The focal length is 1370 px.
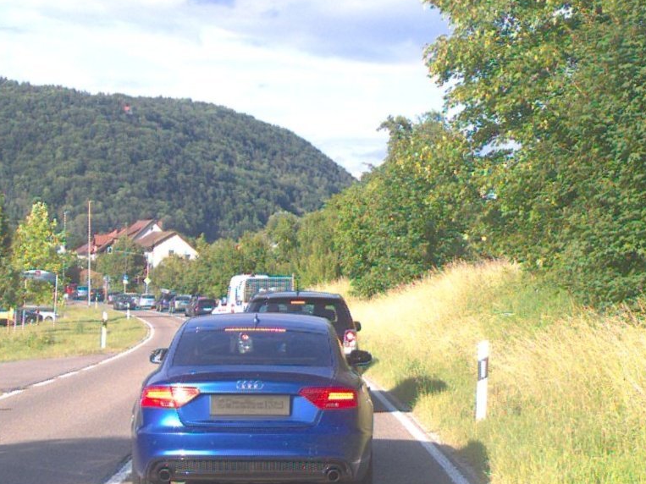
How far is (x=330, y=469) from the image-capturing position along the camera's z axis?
9.54 metres

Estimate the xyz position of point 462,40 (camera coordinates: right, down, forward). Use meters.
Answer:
(3.08, -4.24, 30.23)

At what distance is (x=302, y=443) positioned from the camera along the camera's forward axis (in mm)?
9461

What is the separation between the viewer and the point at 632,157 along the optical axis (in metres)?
23.3

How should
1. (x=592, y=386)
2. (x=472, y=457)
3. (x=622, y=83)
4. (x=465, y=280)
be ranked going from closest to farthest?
(x=472, y=457), (x=592, y=386), (x=622, y=83), (x=465, y=280)

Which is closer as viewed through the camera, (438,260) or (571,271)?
(571,271)

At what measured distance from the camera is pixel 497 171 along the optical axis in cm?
3020

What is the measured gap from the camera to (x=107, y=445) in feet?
47.2

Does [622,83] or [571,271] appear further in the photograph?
[571,271]

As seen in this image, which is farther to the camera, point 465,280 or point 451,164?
point 465,280

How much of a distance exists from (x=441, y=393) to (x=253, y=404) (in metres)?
10.6

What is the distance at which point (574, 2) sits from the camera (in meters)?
25.3

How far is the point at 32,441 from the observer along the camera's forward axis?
14600 millimetres

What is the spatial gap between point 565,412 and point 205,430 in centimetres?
670

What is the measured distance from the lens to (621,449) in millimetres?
12293

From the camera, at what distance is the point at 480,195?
34779 mm

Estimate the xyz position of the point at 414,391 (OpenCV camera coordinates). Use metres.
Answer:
(1.40, 2.18, 20.85)

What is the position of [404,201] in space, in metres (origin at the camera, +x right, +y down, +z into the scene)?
(3.79, -1.76, 63.22)

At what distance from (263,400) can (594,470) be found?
2.66 m

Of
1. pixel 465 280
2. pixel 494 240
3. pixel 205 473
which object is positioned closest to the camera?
pixel 205 473

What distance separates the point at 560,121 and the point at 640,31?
3097 millimetres

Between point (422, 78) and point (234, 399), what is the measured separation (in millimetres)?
25368

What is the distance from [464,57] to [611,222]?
22.7ft
